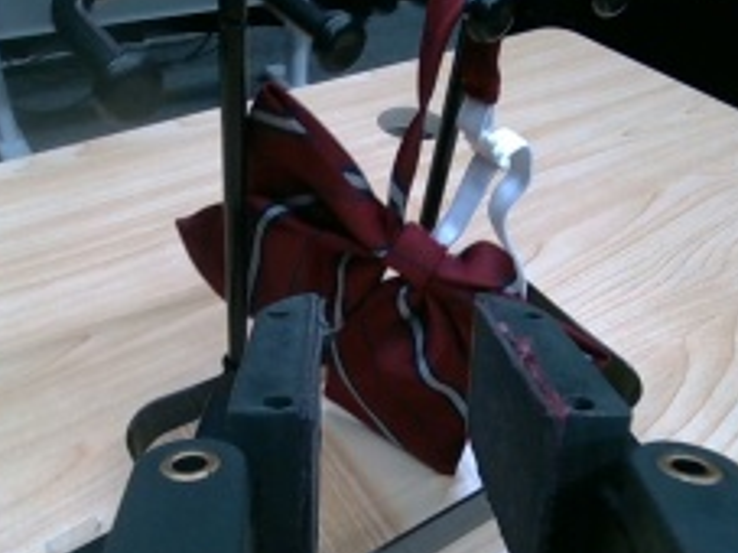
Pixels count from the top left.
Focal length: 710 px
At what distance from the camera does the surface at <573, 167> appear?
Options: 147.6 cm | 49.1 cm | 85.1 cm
49.1 cm
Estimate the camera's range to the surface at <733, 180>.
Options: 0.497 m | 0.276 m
0.497 m
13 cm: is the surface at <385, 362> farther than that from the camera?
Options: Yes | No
Yes
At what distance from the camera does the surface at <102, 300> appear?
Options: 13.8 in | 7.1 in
13.8 in
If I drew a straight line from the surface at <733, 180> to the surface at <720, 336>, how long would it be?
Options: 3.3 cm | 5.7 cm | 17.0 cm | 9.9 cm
17.0 cm
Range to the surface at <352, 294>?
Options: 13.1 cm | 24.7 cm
24.7 cm
